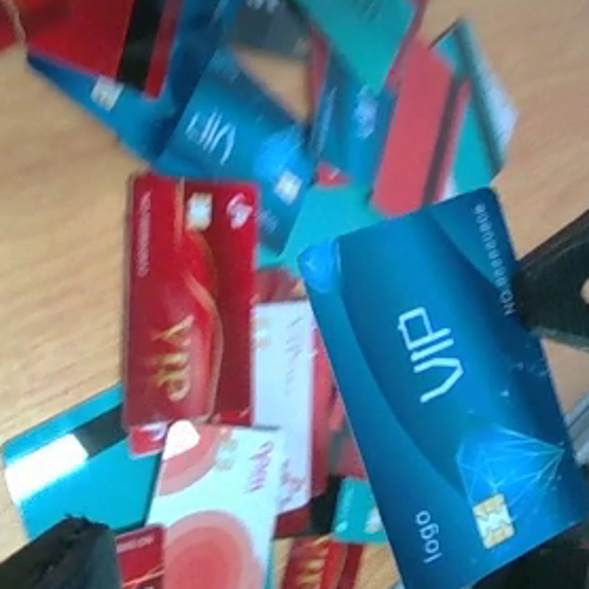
The estimate for the length of the blue credit card at <441, 367> is 0.08 m.
The distance between the camera and the blue credit card at <441, 367> comes out to 0.19 m.
